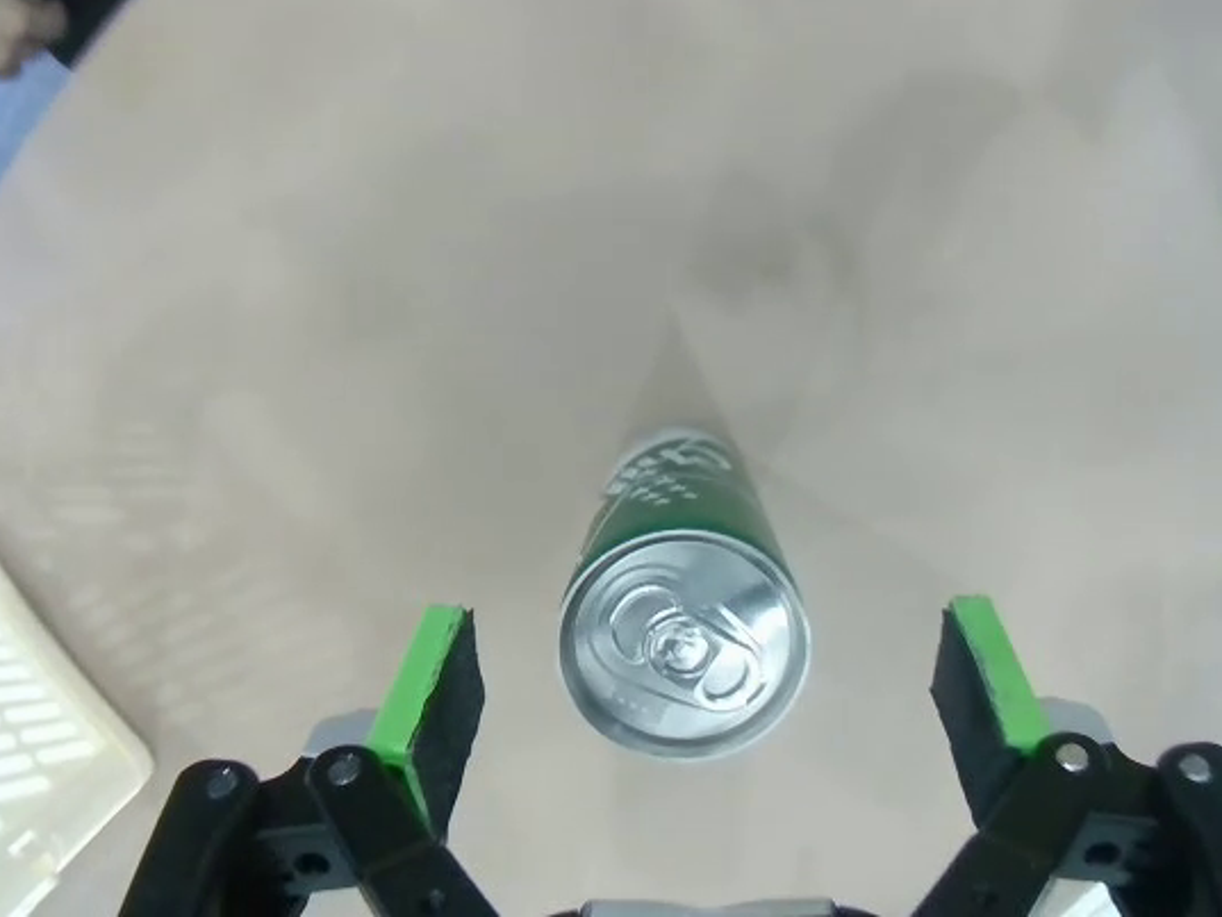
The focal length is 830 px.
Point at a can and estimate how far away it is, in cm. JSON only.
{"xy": [686, 631], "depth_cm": 15.7}
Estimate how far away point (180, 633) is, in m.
0.303
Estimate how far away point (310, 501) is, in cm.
29.5
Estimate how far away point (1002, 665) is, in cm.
11.1
